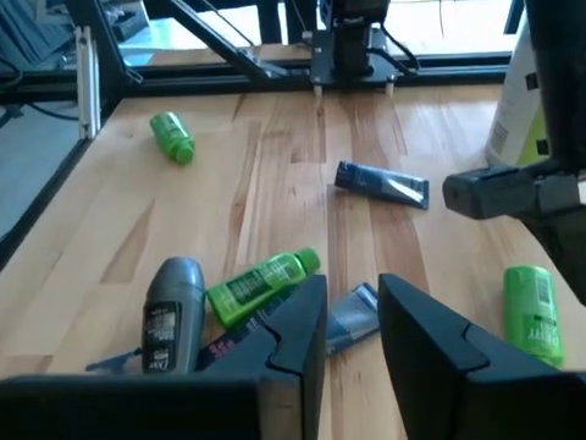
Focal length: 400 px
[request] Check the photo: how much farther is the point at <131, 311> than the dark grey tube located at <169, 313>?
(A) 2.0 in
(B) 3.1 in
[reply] A
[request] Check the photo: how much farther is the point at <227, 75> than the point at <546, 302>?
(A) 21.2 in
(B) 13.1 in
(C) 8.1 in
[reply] B
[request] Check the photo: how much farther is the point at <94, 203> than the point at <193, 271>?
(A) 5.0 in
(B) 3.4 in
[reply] A
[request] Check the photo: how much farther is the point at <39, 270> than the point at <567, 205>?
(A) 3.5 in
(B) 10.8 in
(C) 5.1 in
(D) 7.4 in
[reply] D
